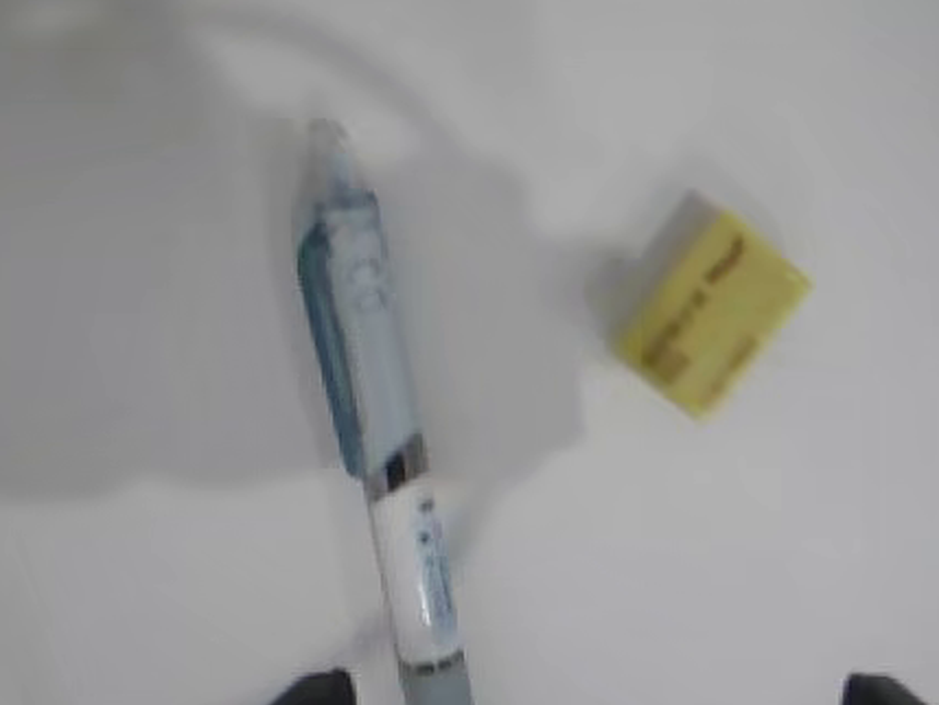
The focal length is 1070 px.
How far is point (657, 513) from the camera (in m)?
0.20
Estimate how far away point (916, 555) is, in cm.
20.5
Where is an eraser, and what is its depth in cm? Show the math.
Location: (729, 290)
Edges: (655, 384), (767, 242)
Span in pixels = √((767 - 655)² + (384 - 242)²) = 181 px
Actual span ≈ 3.0 cm
Distance = focal length · actual span / span in pixels = 1070 · 3.0 / 181 = 17.7 cm
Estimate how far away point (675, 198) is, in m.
0.19
